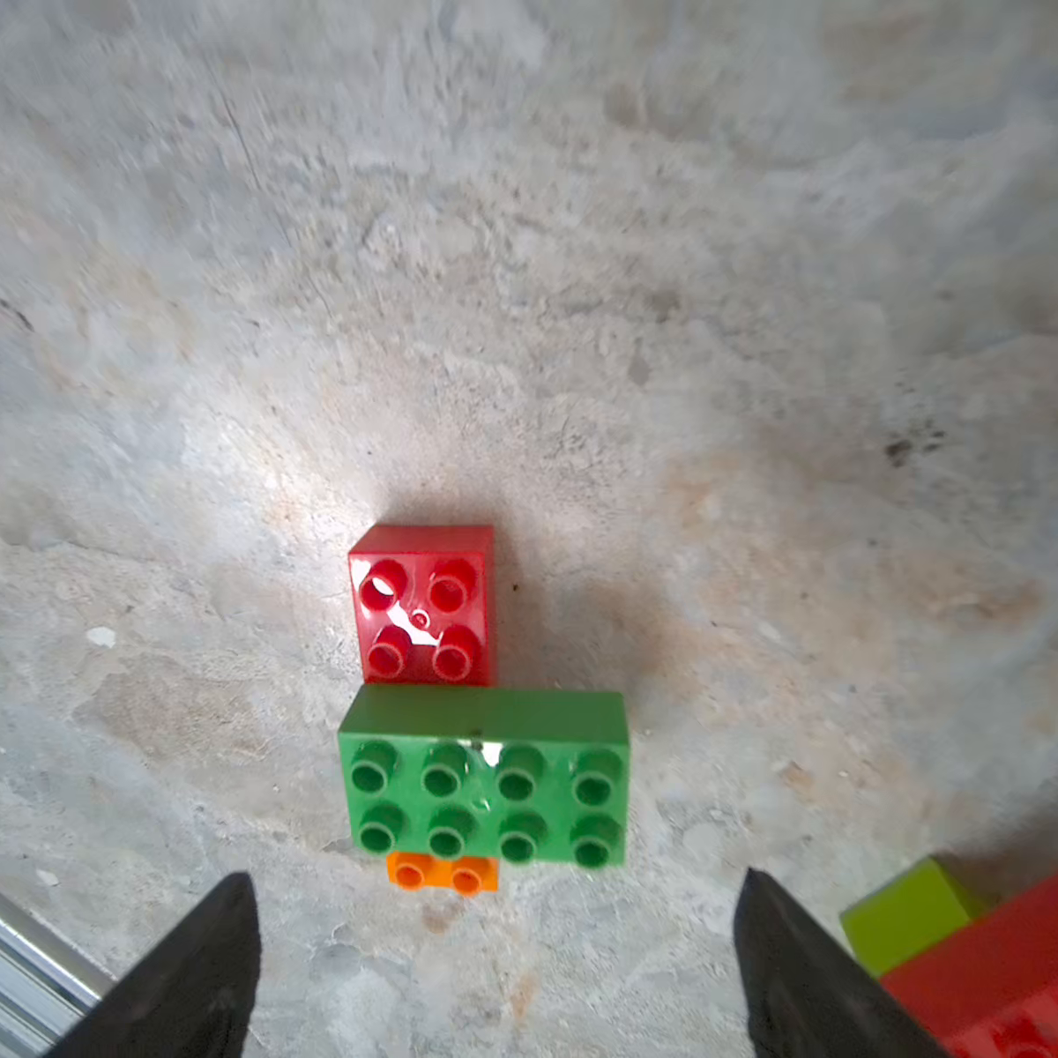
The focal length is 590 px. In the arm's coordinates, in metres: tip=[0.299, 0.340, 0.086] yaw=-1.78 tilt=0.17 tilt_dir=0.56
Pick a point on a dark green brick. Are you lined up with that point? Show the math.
Dark green brick: at (480, 780)
Going straight down, the gripper lands at: (512, 758)
Error right in the picture ≈ -0.007 m
Error up in the picture ≈ -0.007 m
Picture right, in the arm's axes = (cos(yaw), sin(yaw)) = (cos(-1.78), sin(-1.78)) = (-0.208, -0.978)
Picture up, in the arm's axes = (-sin(yaw), cos(yaw)) = (0.978, -0.208)
Move = error right * picture right + error up * picture up = -0.007 * (-0.208, -0.978) + (-0.007) * (0.978, -0.208) = (-0.005, 0.008) m
Target = tip + move = (0.299, 0.340) + (-0.005, 0.008) = (0.294, 0.348) m
Distance to move = sqrt((-0.005)^2 + 0.008^2) = 0.009 m
Lined up (within 0.02 m)? 0.009 < 0.02, so yes
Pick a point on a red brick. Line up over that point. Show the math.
Red brick: at (421, 602)
Going straight down, the gripper lands at: (512, 758)
Error right in the picture ≈ -0.023 m
Error up in the picture ≈ 0.024 m
Picture right, in the arm's axes = (cos(yaw), sin(yaw)) = (cos(-1.78), sin(-1.78)) = (-0.208, -0.978)
Picture up, in the arm's axes = (-sin(yaw), cos(yaw)) = (0.978, -0.208)
Move = error right * picture right + error up * picture up = -0.023 * (-0.208, -0.978) + 0.024 * (0.978, -0.208) = (0.028, 0.018) m
Target = tip + move = (0.299, 0.340) + (0.028, 0.018) = (0.327, 0.358) m
Distance to move = sqrt(0.028^2 + 0.018^2) = 0.033 m
Lined up already (within 0.02 m)? 0.033 >= 0.02, so no
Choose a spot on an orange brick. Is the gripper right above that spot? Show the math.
Orange brick: at (443, 874)
Going straight down, the gripper lands at: (512, 758)
Error right in the picture ≈ -0.017 m
Error up in the picture ≈ -0.039 m
Picture right, in the arm's axes = (cos(yaw), sin(yaw)) = (cos(-1.78), sin(-1.78)) = (-0.208, -0.978)
Picture up, in the arm's axes = (-sin(yaw), cos(yaw)) = (0.978, -0.208)
Move = error right * picture right + error up * picture up = -0.017 * (-0.208, -0.978) + (-0.039) * (0.978, -0.208) = (-0.035, 0.025) m
Target = tip + move = (0.299, 0.340) + (-0.035, 0.025) = (0.264, 0.365) m
Distance to move = sqrt((-0.035)^2 + 0.025^2) = 0.043 m
Lined up (within 0.02 m)? 0.043 >= 0.02, so no
